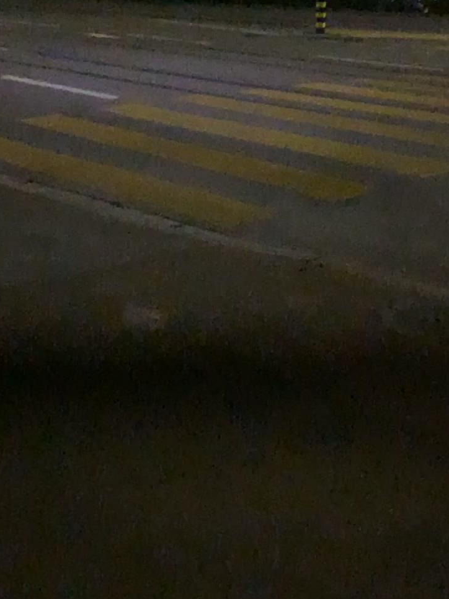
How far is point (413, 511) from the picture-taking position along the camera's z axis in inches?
113

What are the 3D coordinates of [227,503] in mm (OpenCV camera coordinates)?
(10, 597, 2946)

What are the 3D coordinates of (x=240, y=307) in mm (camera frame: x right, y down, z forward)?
(80, 38, 4708)

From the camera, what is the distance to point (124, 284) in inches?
198

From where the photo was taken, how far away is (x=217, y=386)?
3.87 meters

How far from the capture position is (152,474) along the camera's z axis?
10.3 feet

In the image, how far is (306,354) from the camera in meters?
4.17

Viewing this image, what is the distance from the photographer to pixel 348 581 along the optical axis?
2532mm

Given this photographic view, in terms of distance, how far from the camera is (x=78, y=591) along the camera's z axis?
2.52m

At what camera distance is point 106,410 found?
12.0 ft

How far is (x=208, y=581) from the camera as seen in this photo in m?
2.55

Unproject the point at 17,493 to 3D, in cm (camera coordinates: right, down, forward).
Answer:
(-61, 57, 302)
